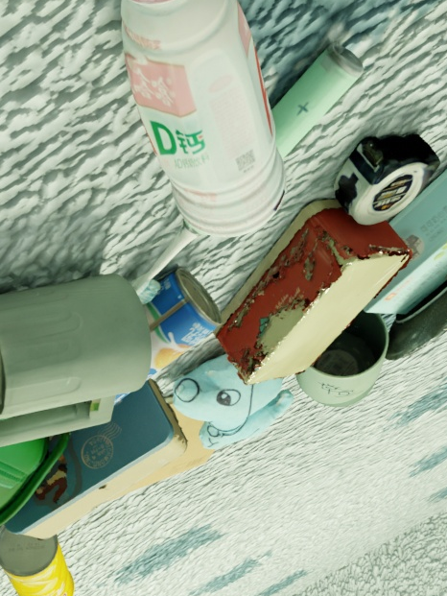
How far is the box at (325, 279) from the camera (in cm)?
72.3
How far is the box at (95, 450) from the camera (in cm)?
76.1
